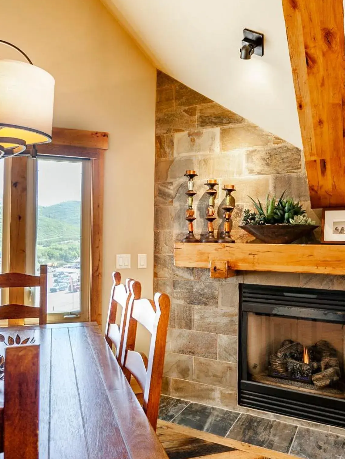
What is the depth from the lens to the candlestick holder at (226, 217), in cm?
262.9
